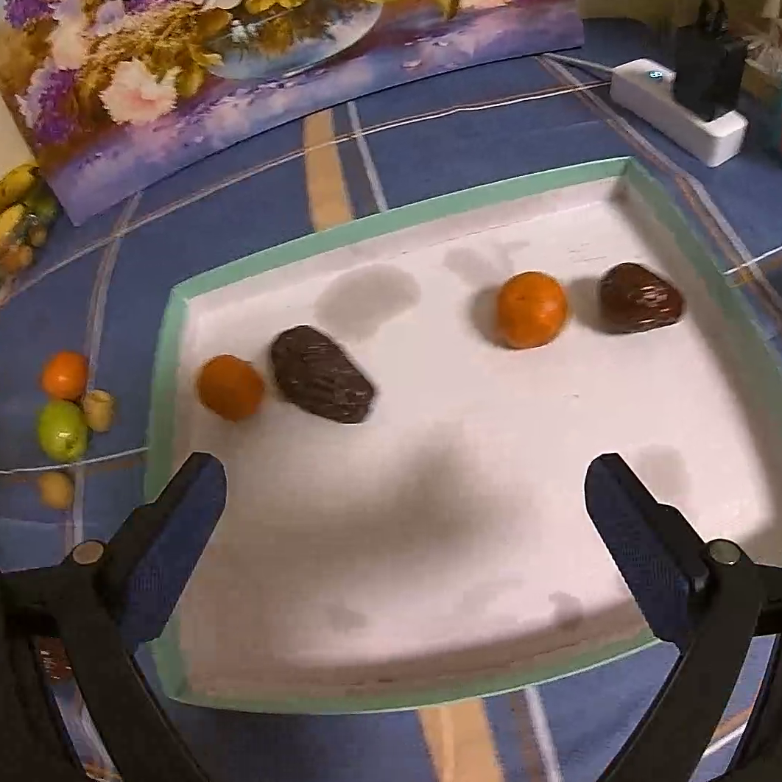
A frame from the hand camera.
From the white power strip seen at x=643, y=85 to the orange seen at x=533, y=305 it is 0.24 m.
The breadth of the orange seen at x=533, y=305 is about 0.03 m.
Of the orange seen at x=533, y=305 and the white power strip seen at x=643, y=85, the one nearer the lens is the orange.
